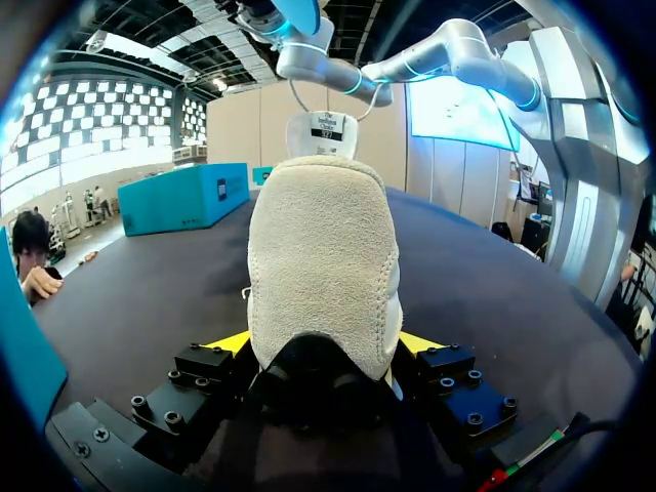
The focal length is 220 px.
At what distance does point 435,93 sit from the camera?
4.625ft

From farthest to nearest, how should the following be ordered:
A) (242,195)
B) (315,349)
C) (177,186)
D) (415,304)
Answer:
(242,195) > (177,186) > (415,304) > (315,349)

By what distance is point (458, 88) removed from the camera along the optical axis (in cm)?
125.6

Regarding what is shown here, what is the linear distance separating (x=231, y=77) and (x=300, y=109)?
592.4 cm

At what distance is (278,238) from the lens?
0.074m

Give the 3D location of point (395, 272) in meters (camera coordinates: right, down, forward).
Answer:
(0.025, 0.008, 0.075)

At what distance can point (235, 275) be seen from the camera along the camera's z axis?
0.790 feet

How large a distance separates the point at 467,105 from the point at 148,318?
2.259 metres

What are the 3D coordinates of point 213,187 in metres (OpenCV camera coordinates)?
(-0.263, -0.150, 0.443)

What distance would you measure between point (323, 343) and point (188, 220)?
47.6 cm

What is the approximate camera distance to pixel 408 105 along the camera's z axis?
1.714 meters

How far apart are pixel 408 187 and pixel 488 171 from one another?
1.182 m

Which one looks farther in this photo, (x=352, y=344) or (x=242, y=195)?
(x=242, y=195)

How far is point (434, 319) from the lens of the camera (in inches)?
6.46

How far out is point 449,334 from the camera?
0.475 feet

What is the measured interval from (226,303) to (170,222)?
0.366 metres

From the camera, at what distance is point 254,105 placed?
1.989m

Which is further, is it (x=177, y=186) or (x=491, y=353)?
(x=177, y=186)

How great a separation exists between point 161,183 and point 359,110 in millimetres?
2153

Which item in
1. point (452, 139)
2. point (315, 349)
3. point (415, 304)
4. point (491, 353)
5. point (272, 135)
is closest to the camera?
point (315, 349)

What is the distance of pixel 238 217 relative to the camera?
50.1 cm

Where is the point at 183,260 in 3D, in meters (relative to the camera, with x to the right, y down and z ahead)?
(-0.214, 0.015, 0.277)

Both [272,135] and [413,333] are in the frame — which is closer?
[413,333]
